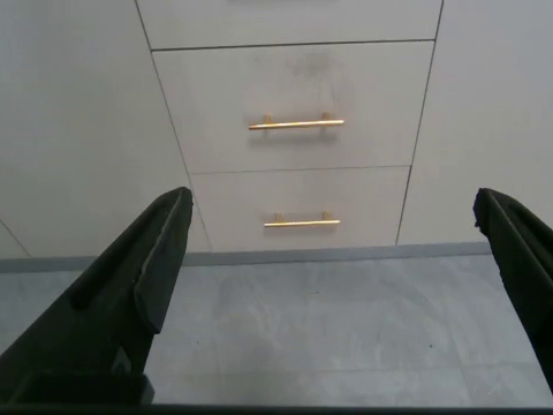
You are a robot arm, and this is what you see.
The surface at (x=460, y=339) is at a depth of 75 cm.
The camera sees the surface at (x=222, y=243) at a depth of 91 cm.
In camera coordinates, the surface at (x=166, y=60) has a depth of 57 cm.
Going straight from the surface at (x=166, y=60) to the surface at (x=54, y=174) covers 36 cm.
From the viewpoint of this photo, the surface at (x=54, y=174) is 76 cm away.
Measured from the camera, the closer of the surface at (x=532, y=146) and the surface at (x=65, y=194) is the surface at (x=532, y=146).
